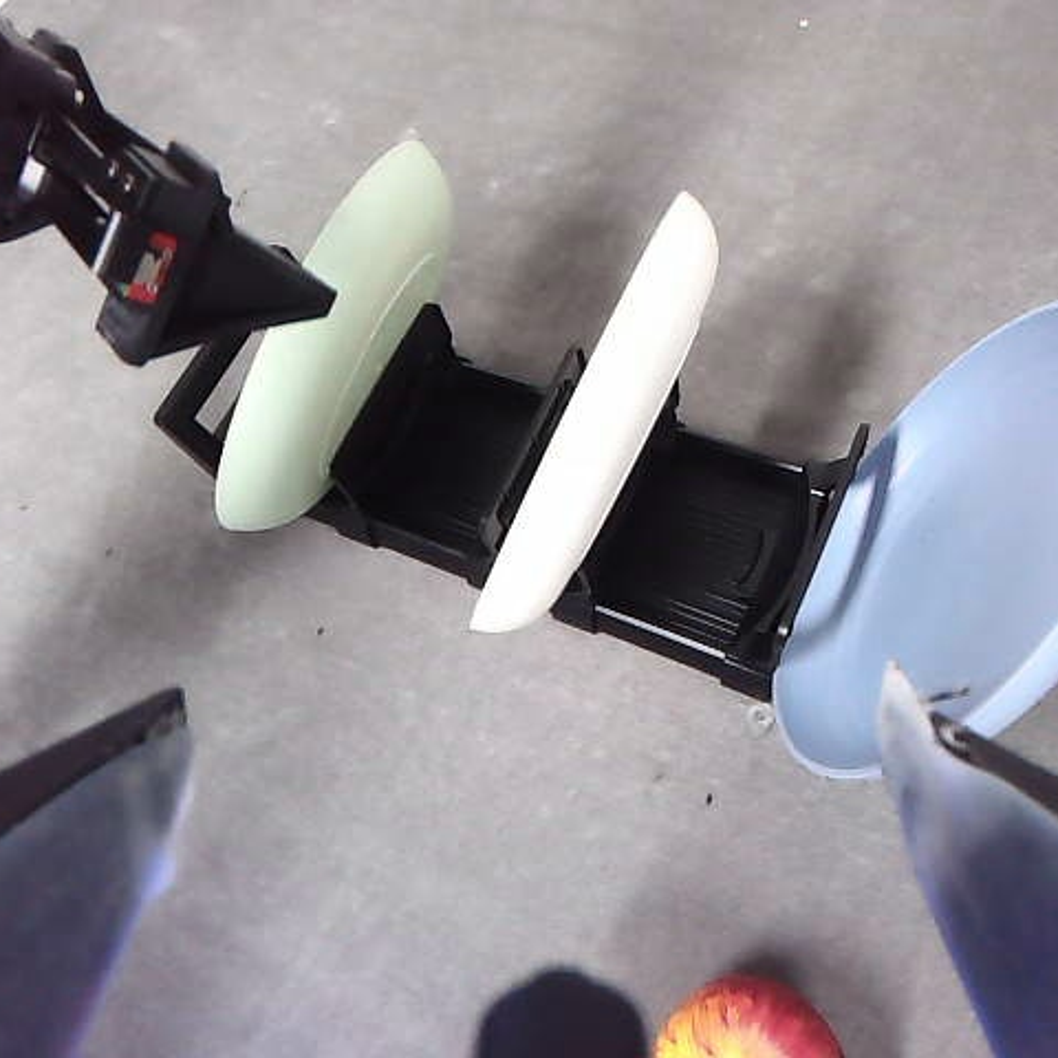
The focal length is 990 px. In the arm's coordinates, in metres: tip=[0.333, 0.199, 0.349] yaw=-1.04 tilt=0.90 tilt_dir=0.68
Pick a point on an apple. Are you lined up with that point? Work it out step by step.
Apple: at (750, 1026)
Going straight down, the gripper lands at: (682, 972)
Error right in the image: about 0.026 m
Error up in the image: about -0.023 m
Image right, in the arm's axes = (cos(yaw), sin(yaw)) = (cos(-1.04), sin(-1.04)) = (0.506, -0.862)
Image up, in the arm's axes = (-sin(yaw), cos(yaw)) = (0.862, 0.506)
Move = error right * image right + error up * image up = 0.026 * (0.506, -0.862) + (-0.023) * (0.862, 0.506) = (-0.007, -0.034) m
Target = tip + move = (0.333, 0.199) + (-0.007, -0.034) = (0.326, 0.165) m
Length of the move = sqrt((-0.007)^2 + (-0.034)^2) = 0.035 m
Lined up (within 0.02 m)? 0.035 >= 0.02, so no
